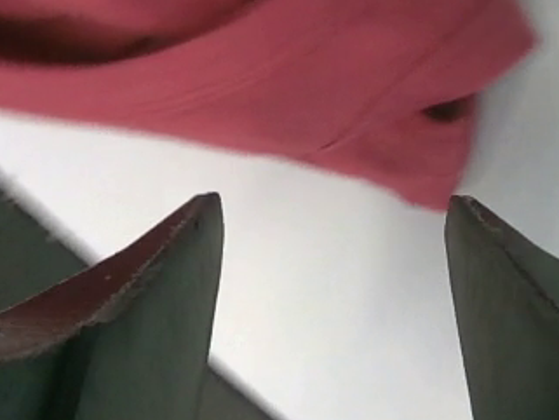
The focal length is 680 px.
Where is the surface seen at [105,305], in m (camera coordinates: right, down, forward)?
(-0.023, 0.012, 0.095)

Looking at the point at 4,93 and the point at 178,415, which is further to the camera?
the point at 4,93

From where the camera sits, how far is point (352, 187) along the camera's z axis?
0.242 m

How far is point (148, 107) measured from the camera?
0.695 feet

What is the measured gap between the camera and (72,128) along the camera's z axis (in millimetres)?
291

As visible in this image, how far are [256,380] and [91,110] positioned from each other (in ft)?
0.406

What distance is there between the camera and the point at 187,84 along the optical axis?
0.205m

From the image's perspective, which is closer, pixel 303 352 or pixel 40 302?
pixel 40 302

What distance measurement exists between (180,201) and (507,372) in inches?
7.55

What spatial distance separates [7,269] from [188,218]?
20.8 cm

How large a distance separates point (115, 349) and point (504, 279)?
5.5cm

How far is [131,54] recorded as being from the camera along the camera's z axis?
210 millimetres

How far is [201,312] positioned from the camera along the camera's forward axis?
13.5 cm

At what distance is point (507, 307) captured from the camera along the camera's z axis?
0.324 ft

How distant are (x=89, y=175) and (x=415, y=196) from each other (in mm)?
144

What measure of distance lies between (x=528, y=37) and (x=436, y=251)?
8.0cm

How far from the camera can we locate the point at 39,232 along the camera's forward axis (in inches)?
12.05

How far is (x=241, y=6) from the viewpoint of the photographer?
0.193m

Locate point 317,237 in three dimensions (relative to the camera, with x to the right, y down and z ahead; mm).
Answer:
(14, 10, 252)

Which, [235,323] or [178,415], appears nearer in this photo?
[178,415]

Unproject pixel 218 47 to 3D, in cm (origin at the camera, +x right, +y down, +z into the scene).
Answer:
(-1.7, -4.7, 19.5)

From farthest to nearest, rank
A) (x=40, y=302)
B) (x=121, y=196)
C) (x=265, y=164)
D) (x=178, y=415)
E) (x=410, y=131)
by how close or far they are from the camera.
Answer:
(x=121, y=196), (x=265, y=164), (x=410, y=131), (x=178, y=415), (x=40, y=302)

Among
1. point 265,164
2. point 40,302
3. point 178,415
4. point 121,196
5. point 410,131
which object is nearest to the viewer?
point 40,302
